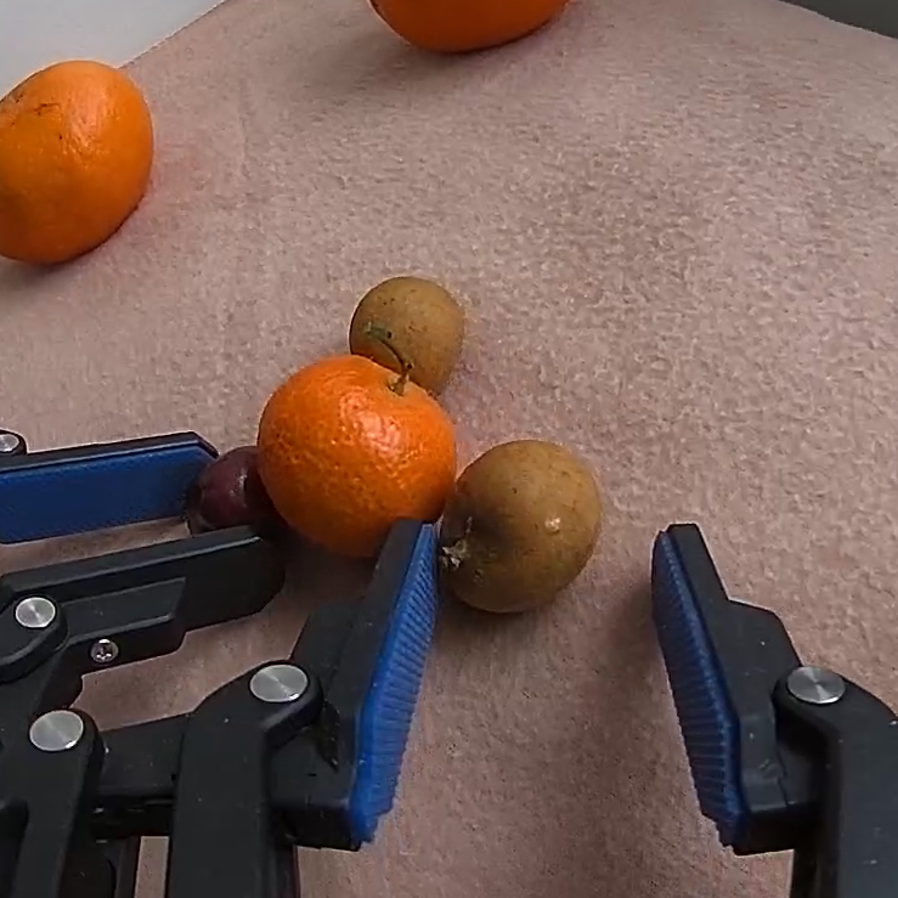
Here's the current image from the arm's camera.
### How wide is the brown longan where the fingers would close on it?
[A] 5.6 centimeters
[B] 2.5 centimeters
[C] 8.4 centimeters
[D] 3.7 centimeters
B

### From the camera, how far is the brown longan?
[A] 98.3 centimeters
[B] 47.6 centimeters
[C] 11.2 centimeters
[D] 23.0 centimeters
C

